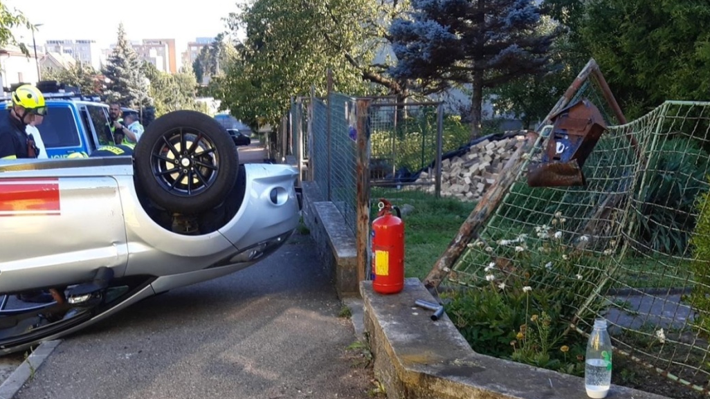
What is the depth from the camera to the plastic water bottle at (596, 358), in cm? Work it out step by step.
Edge pixels: (598, 318), (598, 398)
Real size parallel to the image plane ≈ 36.5 cm
Apparent size = 398 - 318 = 80 px
Focal length ≈ 740 px
Depth = focal length × real size / apparent size = 740 × 36.5 / 80 = 337.6 cm
